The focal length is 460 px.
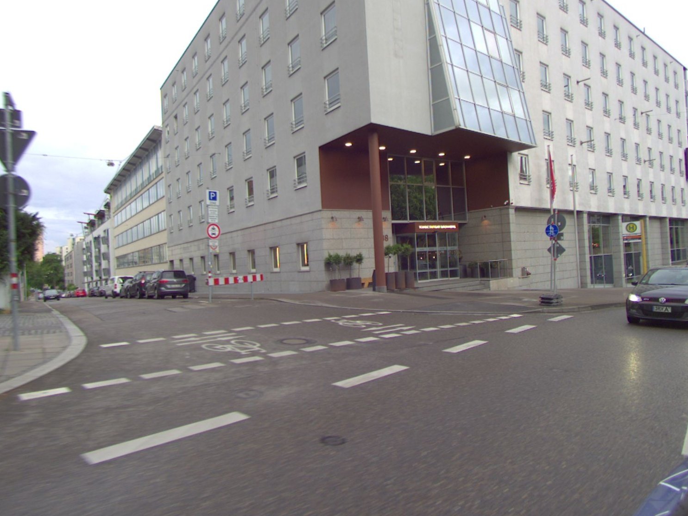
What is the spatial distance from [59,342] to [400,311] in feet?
28.9

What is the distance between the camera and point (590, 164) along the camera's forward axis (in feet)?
105

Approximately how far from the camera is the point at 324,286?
69.3 feet

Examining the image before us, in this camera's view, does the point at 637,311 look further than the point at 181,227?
No

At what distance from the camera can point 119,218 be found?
220 feet

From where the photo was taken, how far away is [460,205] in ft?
89.8

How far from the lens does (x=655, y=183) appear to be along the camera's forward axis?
41097 mm

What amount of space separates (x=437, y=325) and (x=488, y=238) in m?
16.4

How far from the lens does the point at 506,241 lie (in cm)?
2527

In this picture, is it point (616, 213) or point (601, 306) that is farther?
point (616, 213)

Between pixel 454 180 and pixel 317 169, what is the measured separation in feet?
33.1

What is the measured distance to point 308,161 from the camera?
22.0 m

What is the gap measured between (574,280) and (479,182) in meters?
10.1

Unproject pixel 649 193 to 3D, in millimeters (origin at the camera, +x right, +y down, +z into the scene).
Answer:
(25025, -5112, 40169)

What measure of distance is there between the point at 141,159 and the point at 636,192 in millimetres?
50095

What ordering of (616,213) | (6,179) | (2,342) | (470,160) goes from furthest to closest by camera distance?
1. (616,213)
2. (470,160)
3. (2,342)
4. (6,179)

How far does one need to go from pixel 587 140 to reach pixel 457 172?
10719mm

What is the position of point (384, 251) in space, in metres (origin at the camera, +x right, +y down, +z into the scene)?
(1.61, -0.25, 18.89)

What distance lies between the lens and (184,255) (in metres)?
39.3

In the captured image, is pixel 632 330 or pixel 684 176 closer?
pixel 632 330

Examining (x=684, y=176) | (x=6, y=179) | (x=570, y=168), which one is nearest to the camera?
(x=6, y=179)

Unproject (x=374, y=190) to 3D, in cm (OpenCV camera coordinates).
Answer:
(119, -264, 1882)

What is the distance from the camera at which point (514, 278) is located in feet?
81.5
